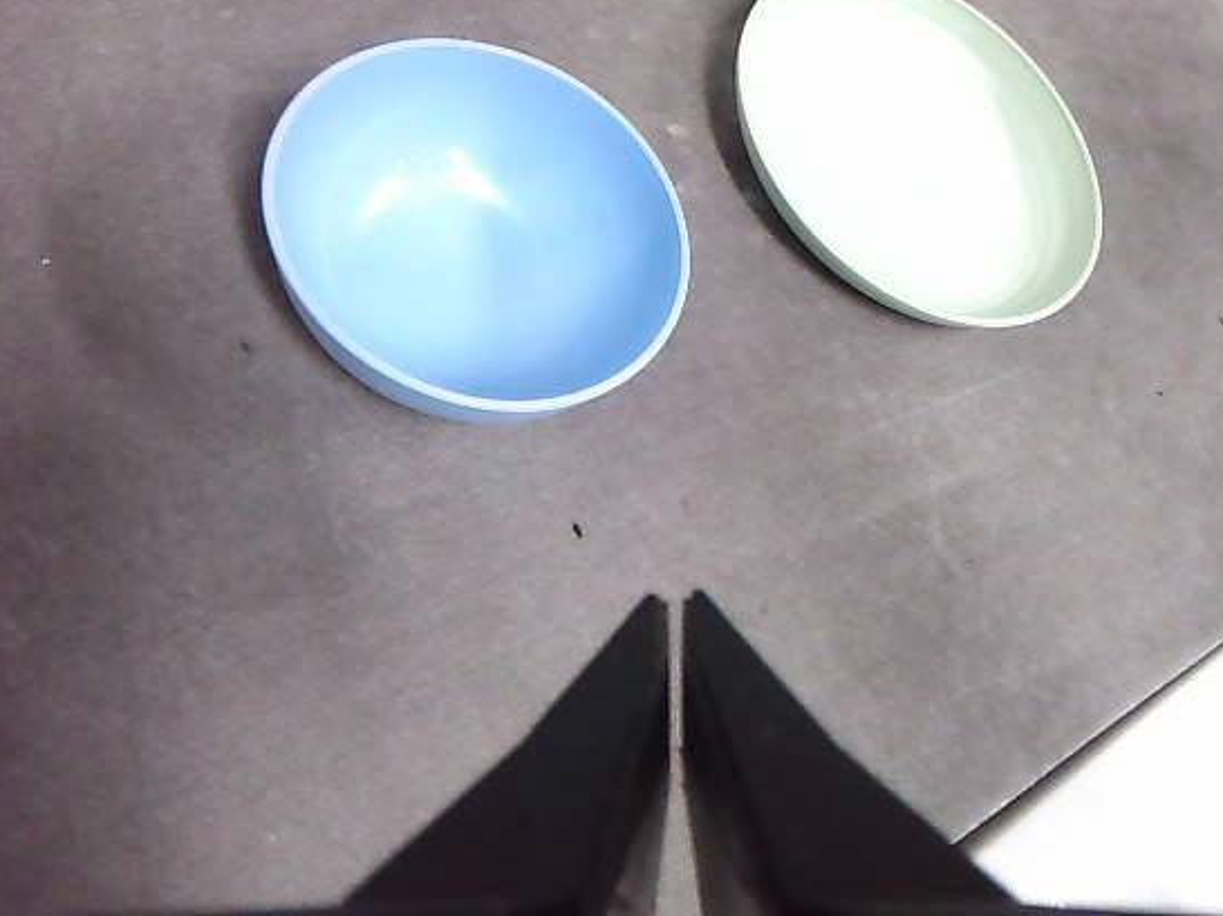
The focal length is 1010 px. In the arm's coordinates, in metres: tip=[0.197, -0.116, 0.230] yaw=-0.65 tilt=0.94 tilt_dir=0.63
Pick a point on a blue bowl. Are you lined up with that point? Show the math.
Blue bowl: at (478, 227)
Spot straight below the gripper: (420, 832)
Offset right in the picture ≈ -0.007 m, ignoring height (the point only appears right of the landing spot because of the viewpoint)
Offset up in the picture ≈ 0.203 m
Picture right, in the arm's axes = (cos(yaw), sin(yaw)) = (cos(-0.65), sin(-0.65)) = (0.796, -0.605)
Picture up, in the arm's axes = (-sin(yaw), cos(yaw)) = (0.605, 0.796)
Move = offset right × picture right + offset up × picture up = -0.007 × (0.796, -0.605) + 0.203 × (0.605, 0.796) = (0.117, 0.166) m
Goal = tip + move = (0.197, -0.116) + (0.117, 0.166) = (0.314, 0.050) m
Distance to move = √(0.117² + 0.166²) = 0.203 m
Lined up (within 0.02 m)? 0.203 ≥ 0.02, so no
